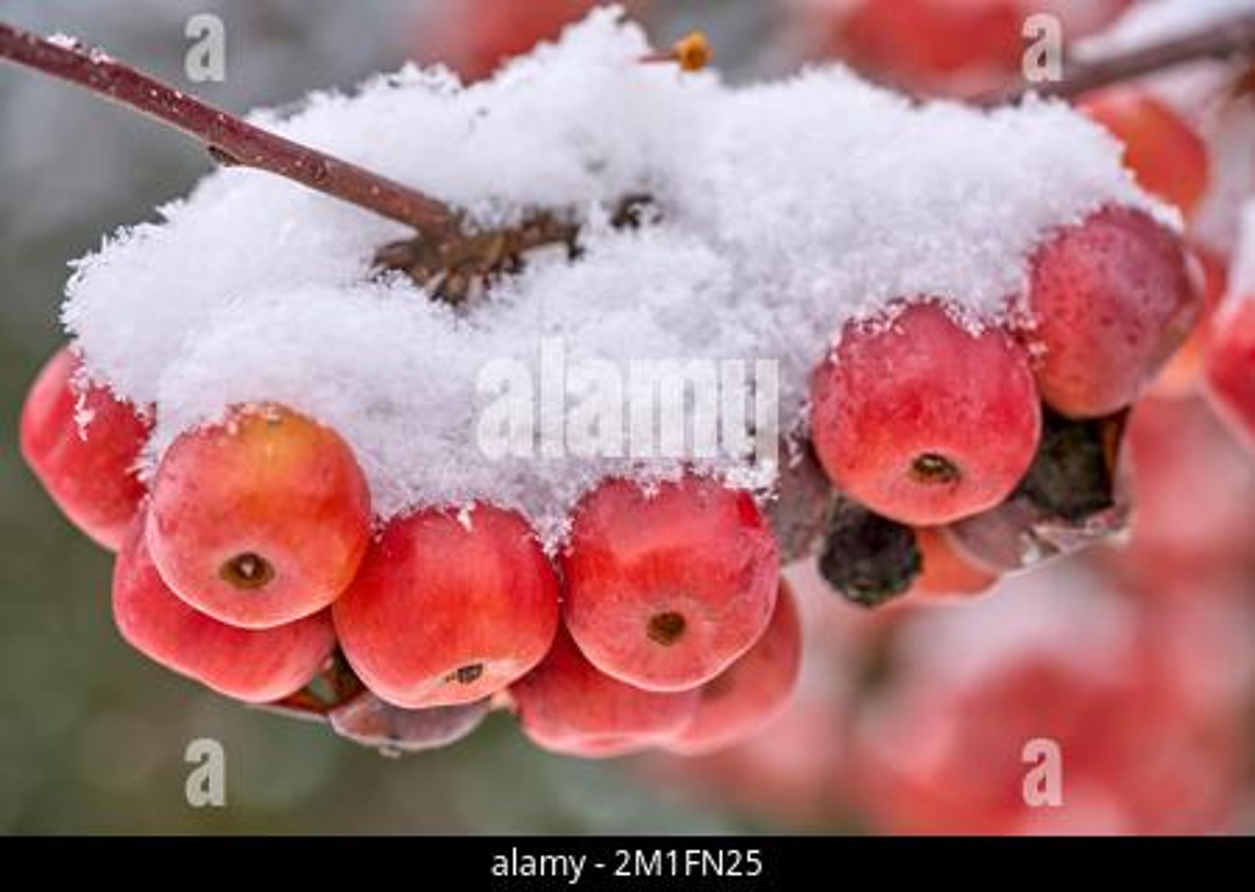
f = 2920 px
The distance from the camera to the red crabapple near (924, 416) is 269 millimetres.
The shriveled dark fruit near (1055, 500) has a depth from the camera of 295 millimetres.
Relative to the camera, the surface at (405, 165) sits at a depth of 284 millimetres.
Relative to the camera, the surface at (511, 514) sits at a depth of 263 millimetres.
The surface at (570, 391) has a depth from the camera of 266 millimetres.
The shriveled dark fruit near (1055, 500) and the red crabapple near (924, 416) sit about 32 millimetres from each other.
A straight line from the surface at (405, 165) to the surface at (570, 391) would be 33 millimetres long.
